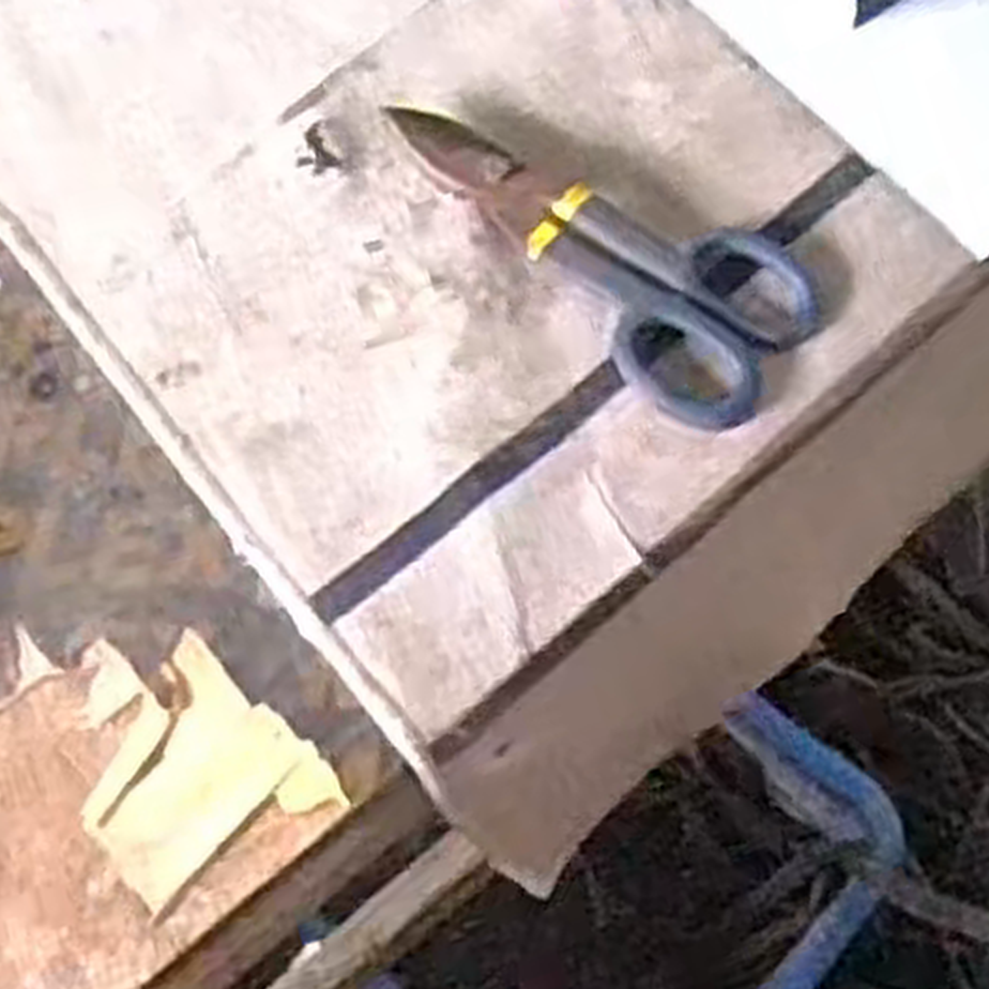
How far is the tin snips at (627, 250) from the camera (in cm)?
60.4
